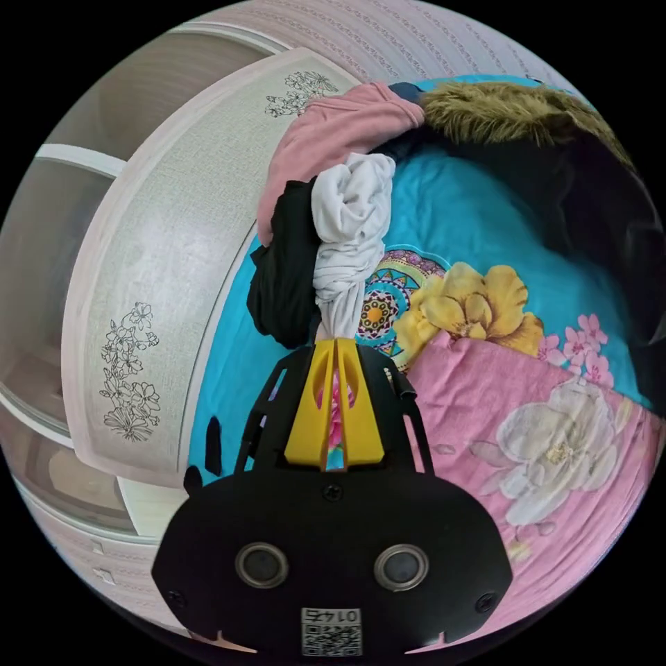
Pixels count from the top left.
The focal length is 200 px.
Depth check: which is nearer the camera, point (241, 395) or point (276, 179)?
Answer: point (276, 179)
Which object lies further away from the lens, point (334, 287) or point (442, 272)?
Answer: point (334, 287)
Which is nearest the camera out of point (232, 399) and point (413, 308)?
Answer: point (413, 308)
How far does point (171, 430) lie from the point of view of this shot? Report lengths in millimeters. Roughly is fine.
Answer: 420
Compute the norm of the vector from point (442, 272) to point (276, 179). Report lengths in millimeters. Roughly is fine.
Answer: 283
